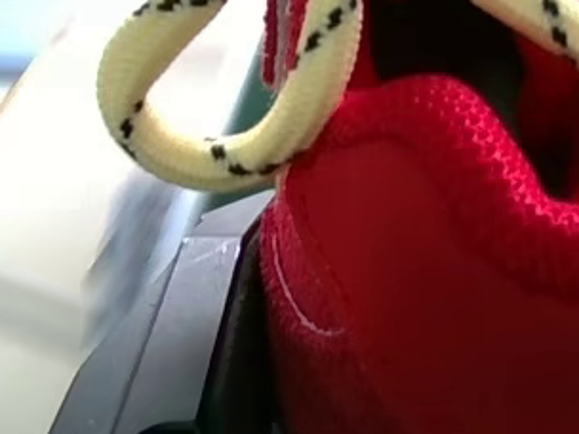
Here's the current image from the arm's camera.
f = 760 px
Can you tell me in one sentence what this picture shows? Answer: It is a close-up of a red fabric item that looks like a shoe, with a pale yellow, black-flecked lace looping over it.
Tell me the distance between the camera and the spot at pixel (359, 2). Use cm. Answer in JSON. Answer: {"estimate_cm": 6.1}
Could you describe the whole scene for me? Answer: A red fabric item, probably a shoe, fills much of the right side, with a light yellow cord with black marks looping across the top. A grey and black hard-edged object sits beside it at the lower left. The background on the left is pale, bright and blurry.
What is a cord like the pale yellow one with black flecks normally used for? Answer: Lacing and tying a shoe.
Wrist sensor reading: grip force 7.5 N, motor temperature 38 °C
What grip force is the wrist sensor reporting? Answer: 7.5 N
